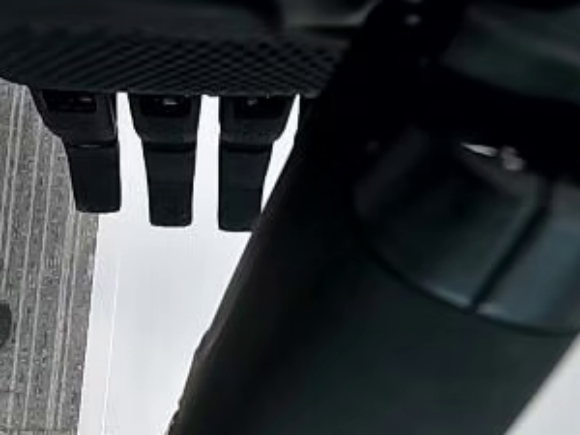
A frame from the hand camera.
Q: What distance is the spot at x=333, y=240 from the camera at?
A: 5.0cm.
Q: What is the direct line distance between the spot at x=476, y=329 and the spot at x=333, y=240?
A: 1.4cm.
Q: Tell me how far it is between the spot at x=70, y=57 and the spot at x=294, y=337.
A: 4.6cm.
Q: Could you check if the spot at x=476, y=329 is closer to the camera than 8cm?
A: Yes.
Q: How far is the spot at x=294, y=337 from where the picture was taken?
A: 5.3cm.
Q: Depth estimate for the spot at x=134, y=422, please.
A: 44.9cm.
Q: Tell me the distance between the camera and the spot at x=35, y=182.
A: 59.4cm.
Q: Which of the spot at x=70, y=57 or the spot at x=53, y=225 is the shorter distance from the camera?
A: The spot at x=70, y=57.
